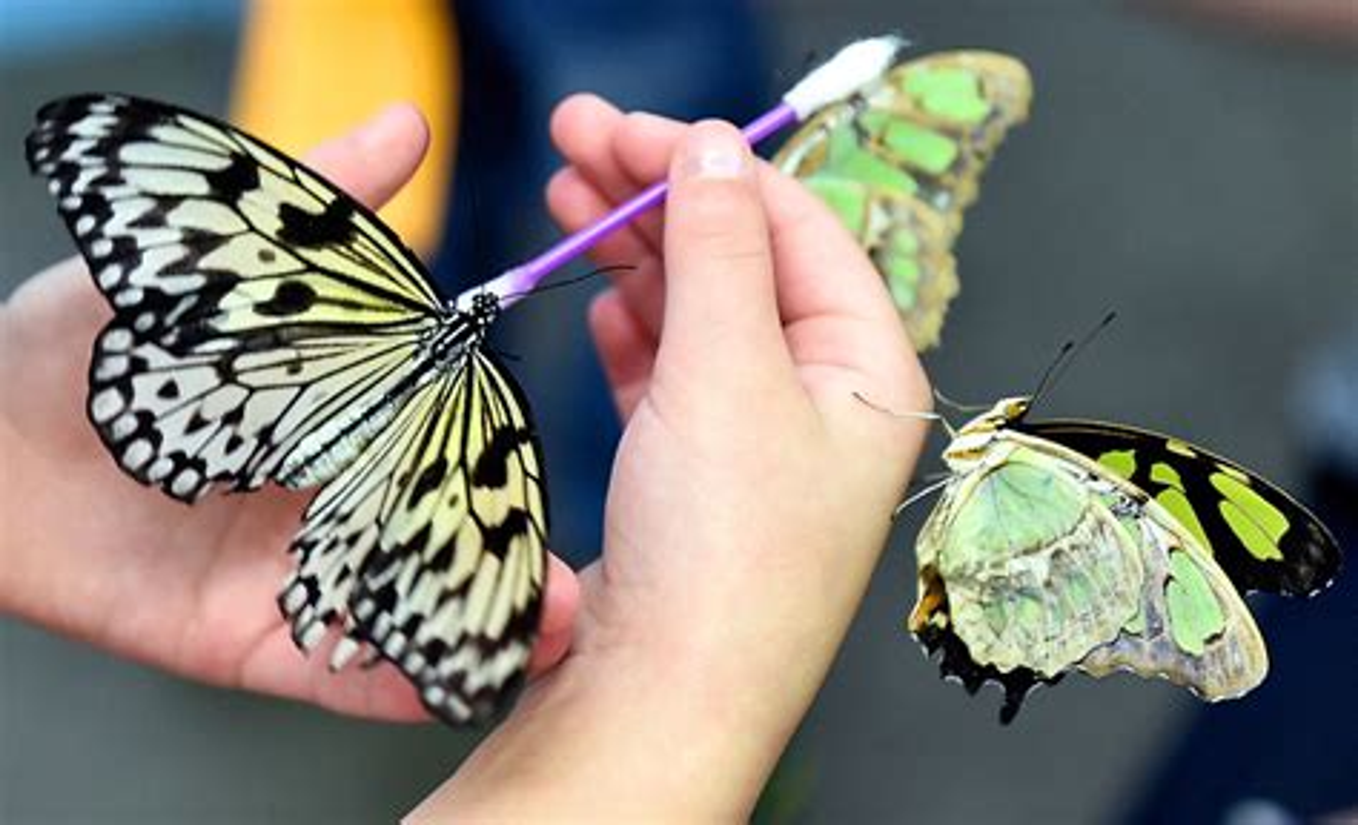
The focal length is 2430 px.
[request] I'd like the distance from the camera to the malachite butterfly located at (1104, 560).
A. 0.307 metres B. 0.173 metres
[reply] A
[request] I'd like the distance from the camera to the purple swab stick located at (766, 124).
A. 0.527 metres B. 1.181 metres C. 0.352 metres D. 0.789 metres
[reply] C
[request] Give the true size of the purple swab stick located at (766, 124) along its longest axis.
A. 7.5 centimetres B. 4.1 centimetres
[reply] A
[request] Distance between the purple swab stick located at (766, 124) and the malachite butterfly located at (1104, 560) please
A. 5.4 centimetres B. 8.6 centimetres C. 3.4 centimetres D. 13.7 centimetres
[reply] B
